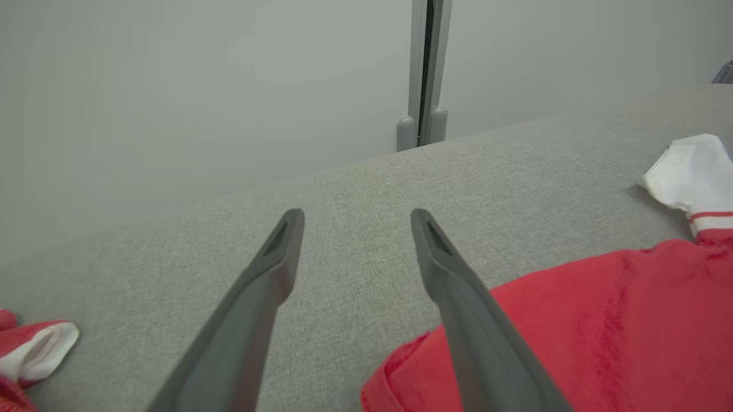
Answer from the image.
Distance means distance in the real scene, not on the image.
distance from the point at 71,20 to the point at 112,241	325 mm
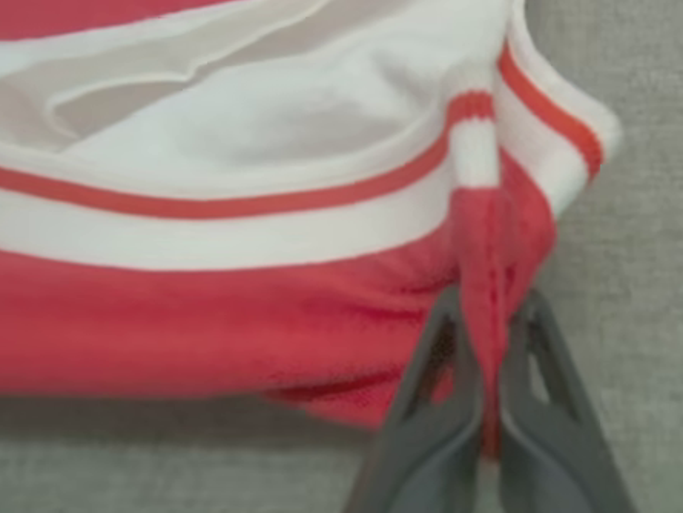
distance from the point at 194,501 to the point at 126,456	15 mm
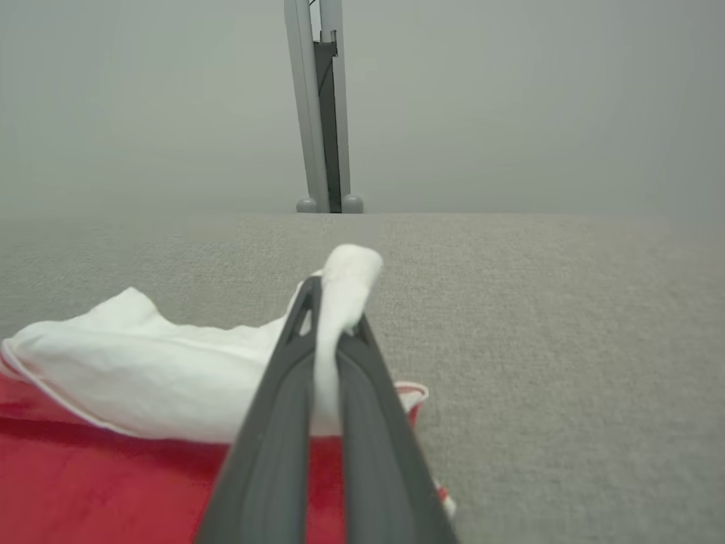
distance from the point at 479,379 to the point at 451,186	508 mm
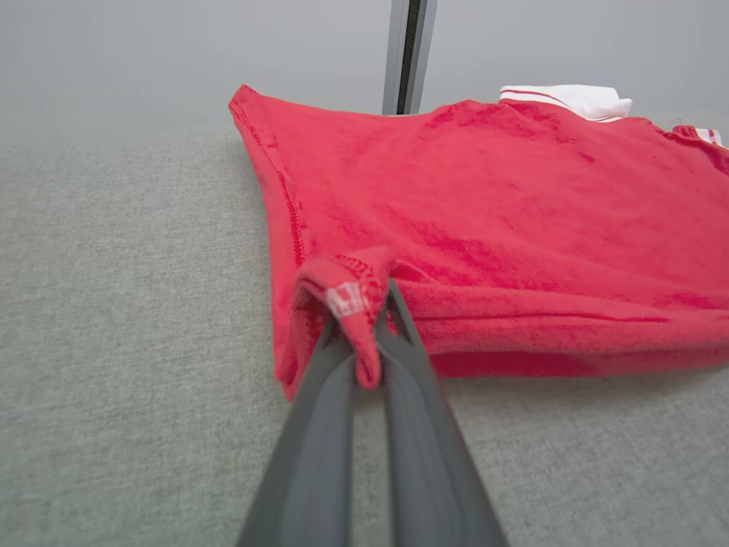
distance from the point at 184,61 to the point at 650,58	876 mm
